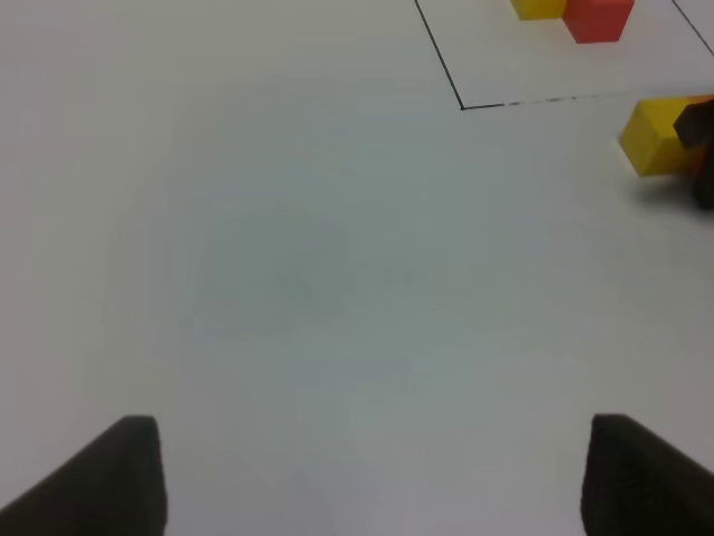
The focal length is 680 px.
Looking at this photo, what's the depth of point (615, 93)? around 563 mm
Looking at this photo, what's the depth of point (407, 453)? around 370 mm
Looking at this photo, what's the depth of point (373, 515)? around 350 mm
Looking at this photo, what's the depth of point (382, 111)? around 541 mm
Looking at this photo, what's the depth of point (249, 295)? around 429 mm
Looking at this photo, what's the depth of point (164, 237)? around 455 mm
